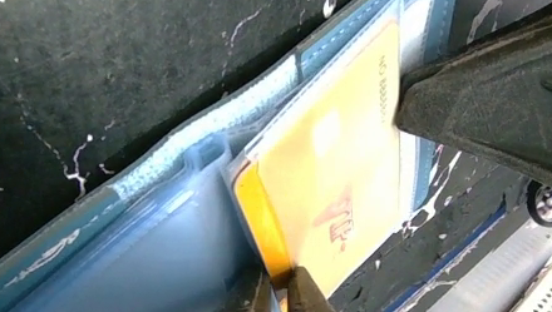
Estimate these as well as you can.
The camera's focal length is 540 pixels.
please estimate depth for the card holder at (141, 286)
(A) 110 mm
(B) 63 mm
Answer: A
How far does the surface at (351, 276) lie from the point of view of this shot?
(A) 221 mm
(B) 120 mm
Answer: A
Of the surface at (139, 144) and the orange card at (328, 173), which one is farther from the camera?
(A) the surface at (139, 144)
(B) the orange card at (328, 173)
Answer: B
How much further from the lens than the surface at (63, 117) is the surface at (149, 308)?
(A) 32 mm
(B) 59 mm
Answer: A
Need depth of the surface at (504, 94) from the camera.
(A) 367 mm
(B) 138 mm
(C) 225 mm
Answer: B
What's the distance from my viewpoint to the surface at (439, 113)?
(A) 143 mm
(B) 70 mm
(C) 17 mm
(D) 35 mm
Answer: A
